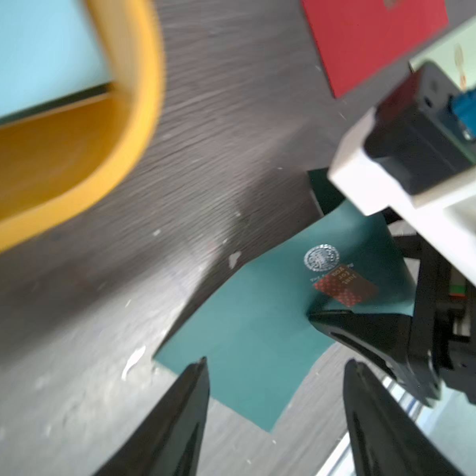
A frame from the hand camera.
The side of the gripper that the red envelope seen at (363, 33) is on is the right.
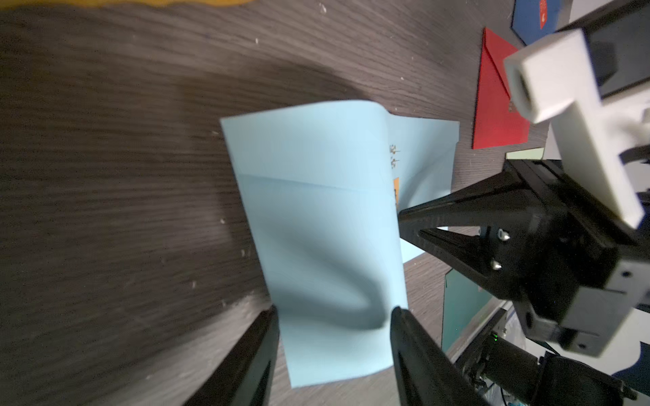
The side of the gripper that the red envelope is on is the right.
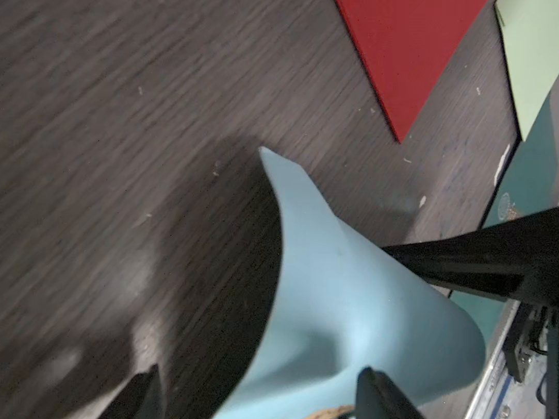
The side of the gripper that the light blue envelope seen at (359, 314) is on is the right.
